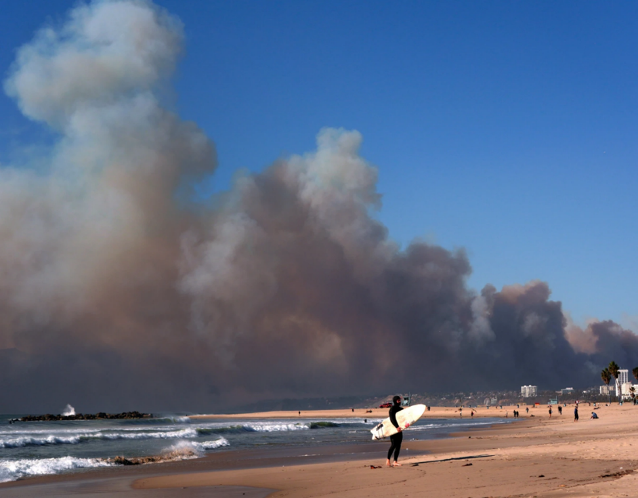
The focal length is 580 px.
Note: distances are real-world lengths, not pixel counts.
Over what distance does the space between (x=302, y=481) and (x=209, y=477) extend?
15.5ft

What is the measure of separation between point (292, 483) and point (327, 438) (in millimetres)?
29772

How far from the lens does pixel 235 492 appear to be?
1692 centimetres

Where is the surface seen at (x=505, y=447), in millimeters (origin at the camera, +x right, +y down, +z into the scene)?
(8801, 9373, 27250)

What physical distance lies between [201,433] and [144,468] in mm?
36079

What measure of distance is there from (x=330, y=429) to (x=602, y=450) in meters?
49.4

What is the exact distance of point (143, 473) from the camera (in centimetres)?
2375

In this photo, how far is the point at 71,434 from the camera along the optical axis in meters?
61.2

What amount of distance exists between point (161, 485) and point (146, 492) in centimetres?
179

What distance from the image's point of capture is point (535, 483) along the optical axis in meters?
13.7

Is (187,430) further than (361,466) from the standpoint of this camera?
Yes

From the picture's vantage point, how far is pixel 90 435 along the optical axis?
2215 inches

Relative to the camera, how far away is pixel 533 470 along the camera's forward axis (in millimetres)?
16375

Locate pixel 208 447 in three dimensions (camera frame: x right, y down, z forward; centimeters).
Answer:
(-737, 1321, 3853)

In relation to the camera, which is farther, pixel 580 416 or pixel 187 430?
pixel 580 416

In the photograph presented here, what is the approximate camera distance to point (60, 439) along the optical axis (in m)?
50.8

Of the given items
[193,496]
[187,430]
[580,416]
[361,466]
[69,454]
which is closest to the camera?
[193,496]

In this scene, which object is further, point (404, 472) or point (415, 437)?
point (415, 437)

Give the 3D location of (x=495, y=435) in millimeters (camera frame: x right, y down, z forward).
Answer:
(13126, 13832, 42906)

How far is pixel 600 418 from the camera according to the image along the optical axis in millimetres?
61250

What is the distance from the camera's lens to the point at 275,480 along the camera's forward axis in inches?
761

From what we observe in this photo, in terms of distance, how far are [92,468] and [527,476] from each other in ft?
65.5

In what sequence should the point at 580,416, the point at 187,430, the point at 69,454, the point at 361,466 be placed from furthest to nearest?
the point at 580,416
the point at 187,430
the point at 69,454
the point at 361,466
